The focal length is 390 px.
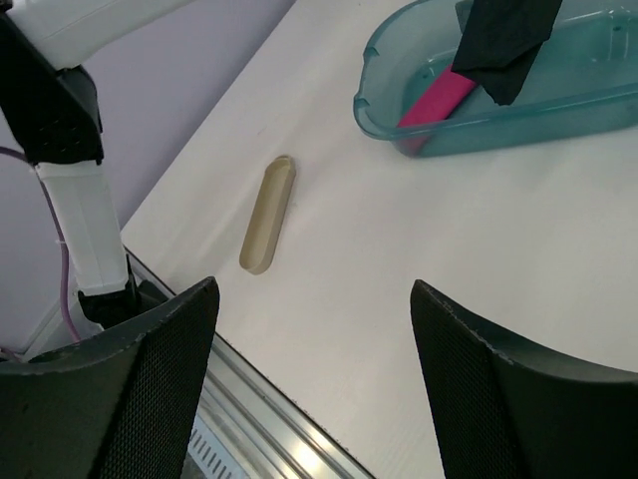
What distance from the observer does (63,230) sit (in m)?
0.410

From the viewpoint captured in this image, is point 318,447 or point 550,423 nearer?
point 550,423

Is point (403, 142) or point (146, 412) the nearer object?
point (146, 412)

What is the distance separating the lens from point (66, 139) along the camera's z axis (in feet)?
1.097

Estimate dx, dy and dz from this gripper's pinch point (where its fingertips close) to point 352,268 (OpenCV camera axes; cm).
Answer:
(4.3, 2.0, 34.3)

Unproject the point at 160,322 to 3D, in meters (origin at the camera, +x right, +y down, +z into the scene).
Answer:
(-0.041, 0.021, 0.099)

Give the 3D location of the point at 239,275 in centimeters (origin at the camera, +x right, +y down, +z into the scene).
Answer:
(-12.0, 5.5, 58.2)

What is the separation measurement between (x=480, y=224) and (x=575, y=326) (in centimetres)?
14.0

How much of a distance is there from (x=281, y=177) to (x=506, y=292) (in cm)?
36.9

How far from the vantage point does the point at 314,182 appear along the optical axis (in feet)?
1.952

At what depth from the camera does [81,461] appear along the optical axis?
0.225 ft

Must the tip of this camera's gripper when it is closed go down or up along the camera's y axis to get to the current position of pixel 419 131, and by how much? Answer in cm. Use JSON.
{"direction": "up", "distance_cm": 13.9}

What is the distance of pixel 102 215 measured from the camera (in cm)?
42.2

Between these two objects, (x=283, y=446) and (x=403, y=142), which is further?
(x=403, y=142)

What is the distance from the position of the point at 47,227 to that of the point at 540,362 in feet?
2.842

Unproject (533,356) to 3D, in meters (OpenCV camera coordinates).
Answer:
(0.043, 0.024, 0.079)

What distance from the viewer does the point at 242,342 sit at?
0.524 metres

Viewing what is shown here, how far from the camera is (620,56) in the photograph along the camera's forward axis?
1.463 feet

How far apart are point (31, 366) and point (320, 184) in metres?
0.534

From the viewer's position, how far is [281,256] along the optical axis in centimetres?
55.8

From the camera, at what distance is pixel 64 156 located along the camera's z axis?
0.344 meters

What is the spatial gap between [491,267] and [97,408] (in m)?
0.406

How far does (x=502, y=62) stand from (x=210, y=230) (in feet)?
1.646

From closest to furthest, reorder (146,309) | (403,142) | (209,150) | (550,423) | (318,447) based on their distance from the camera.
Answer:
(550,423) < (318,447) < (403,142) < (146,309) < (209,150)

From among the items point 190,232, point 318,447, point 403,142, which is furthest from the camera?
point 190,232

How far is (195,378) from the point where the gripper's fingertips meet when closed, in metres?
0.052

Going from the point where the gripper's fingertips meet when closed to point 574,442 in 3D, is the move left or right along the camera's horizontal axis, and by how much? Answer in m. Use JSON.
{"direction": "right", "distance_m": 0.041}
